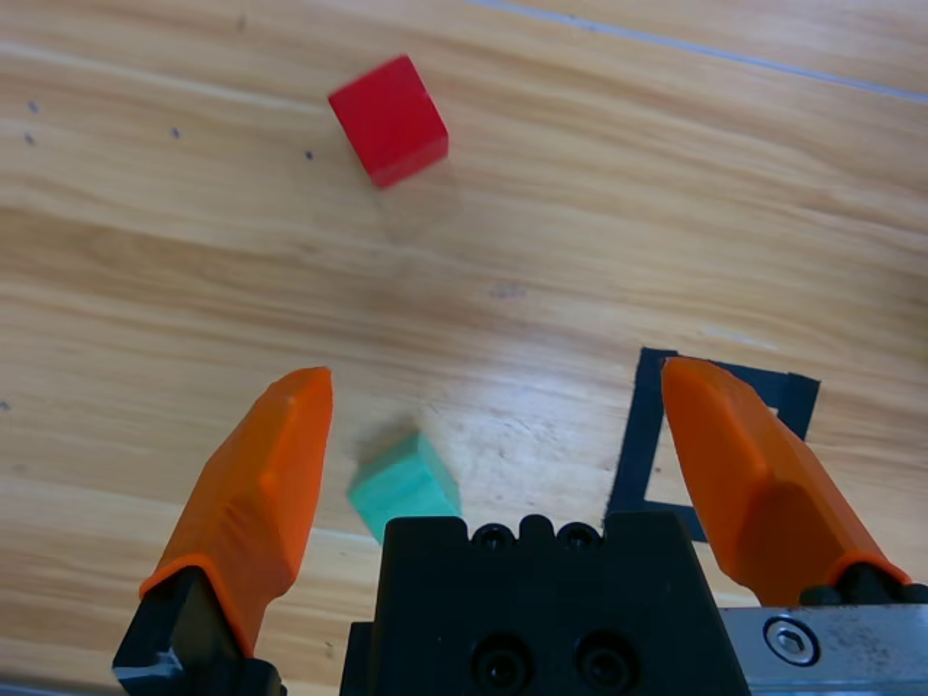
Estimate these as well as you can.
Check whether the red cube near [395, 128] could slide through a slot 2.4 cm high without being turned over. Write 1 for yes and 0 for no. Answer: 0
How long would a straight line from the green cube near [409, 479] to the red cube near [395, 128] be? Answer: About 15.8 cm.
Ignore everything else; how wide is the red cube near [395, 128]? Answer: 4.0 cm
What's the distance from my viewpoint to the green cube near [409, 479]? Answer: 26.7 cm from the camera.
